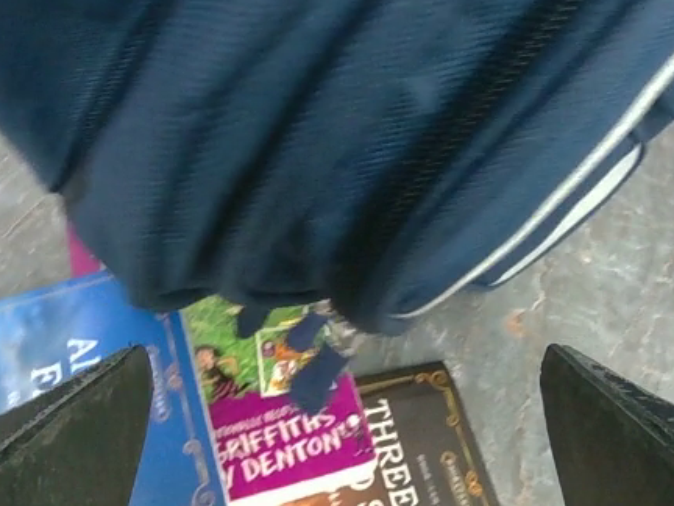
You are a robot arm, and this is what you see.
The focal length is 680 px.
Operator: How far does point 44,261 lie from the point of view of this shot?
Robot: 39.5 centimetres
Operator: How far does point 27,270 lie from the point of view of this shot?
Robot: 39.0 centimetres
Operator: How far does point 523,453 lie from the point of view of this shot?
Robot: 37.9 centimetres
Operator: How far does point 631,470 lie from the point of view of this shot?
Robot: 9.9 centimetres
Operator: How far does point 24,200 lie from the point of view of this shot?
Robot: 41.4 centimetres
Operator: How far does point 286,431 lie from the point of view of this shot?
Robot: 32.6 centimetres
